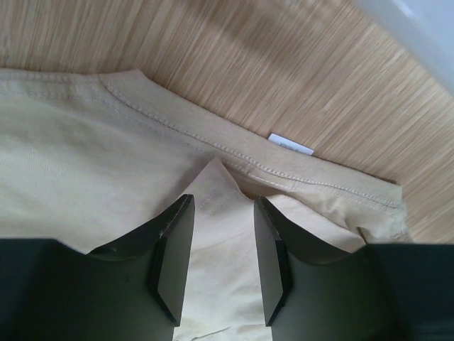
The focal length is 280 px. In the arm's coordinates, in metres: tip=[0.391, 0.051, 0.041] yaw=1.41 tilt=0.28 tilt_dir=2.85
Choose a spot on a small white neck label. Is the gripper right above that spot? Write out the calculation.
Small white neck label: pixel (277, 138)
Where the gripper would land: (222, 187)
Gap right in the picture ≈ 0.032 m
Gap up in the picture ≈ 0.023 m
Picture right, in the arm's axes = (cos(yaw), sin(yaw)) = (cos(1.41), sin(1.41)) = (0.160, 0.987)
Picture up, in the arm's axes = (-sin(yaw), cos(yaw)) = (-0.987, 0.160)
Move = gap right × picture right + gap up × picture up = 0.032 × (0.160, 0.987) + 0.023 × (-0.987, 0.160) = (-0.018, 0.035) m
Goal = tip + move = (0.391, 0.051) + (-0.018, 0.035) = (0.373, 0.086) m
Length of the move = √((-0.018)² + 0.035²) = 0.039 m
Lined up (within 0.02 m)? 0.039 ≥ 0.02, so no
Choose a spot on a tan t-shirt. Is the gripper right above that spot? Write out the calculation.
Tan t-shirt: pixel (101, 149)
Where the gripper would land: (222, 187)
Gap right in the picture ≈ -0.068 m
Gap up in the picture ≈ 0.020 m
Picture right, in the arm's axes = (cos(yaw), sin(yaw)) = (cos(1.41), sin(1.41)) = (0.160, 0.987)
Picture up, in the arm's axes = (-sin(yaw), cos(yaw)) = (-0.987, 0.160)
Move = gap right × picture right + gap up × picture up = -0.068 × (0.160, 0.987) + 0.020 × (-0.987, 0.160) = (-0.031, -0.064) m
Goal = tip + move = (0.391, 0.051) + (-0.031, -0.064) = (0.360, -0.013) m
Length of the move = √((-0.031)² + (-0.064)²) = 0.071 m
Lined up (within 0.02 m)? 0.071 ≥ 0.02, so no
